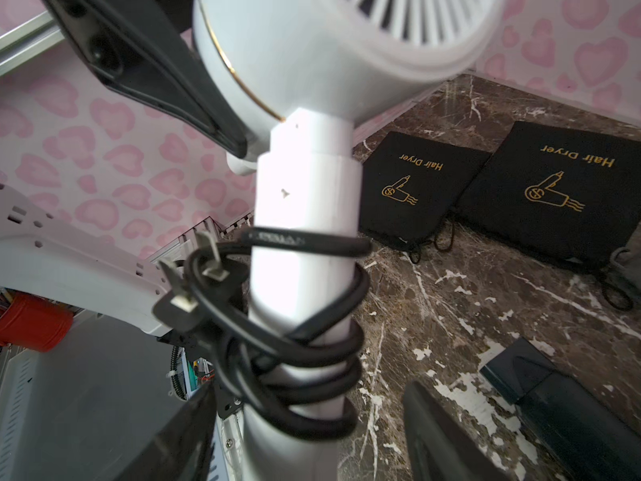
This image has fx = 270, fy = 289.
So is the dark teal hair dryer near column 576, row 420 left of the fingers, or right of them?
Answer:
Right.
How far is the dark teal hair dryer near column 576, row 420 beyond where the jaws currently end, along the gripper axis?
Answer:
~0.088 metres.
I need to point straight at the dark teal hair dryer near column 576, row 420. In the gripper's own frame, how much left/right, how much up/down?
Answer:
0.240 metres right; 0.154 metres down.
